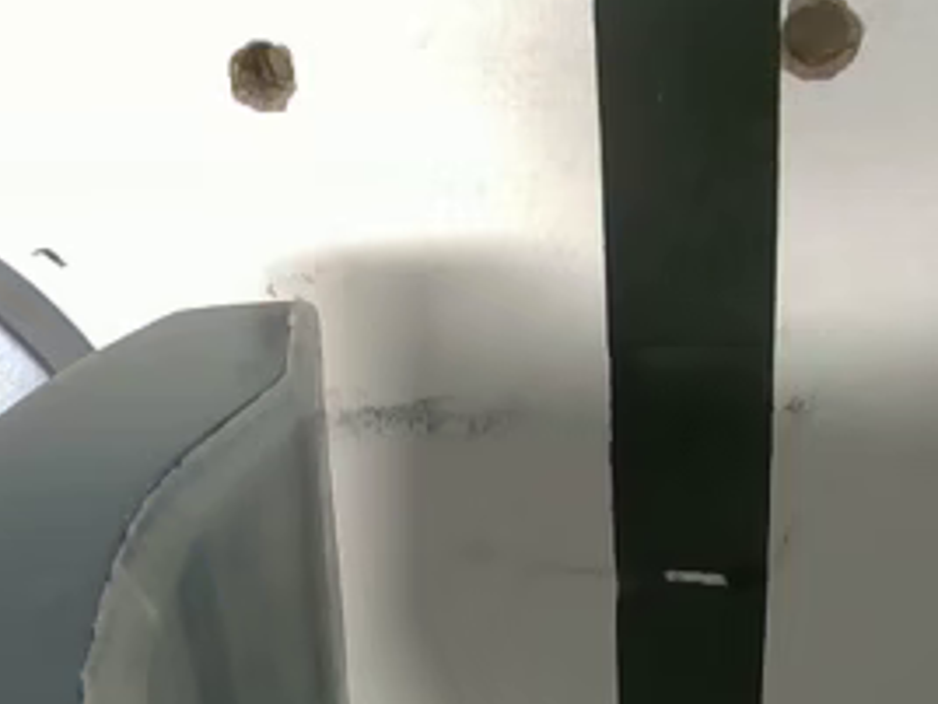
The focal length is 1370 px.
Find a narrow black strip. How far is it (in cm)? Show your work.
Location: (691, 408)
Edges: (610, 420), (771, 420)
Size in the image = 771 - 610 = 161 px
True size ≈ 2.0 cm
Distance = focal length · true size / size in the image = 1370 · 2.0 / 161 = 17.0 cm
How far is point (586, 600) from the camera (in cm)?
19.1
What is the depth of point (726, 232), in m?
0.161
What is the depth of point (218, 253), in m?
0.181
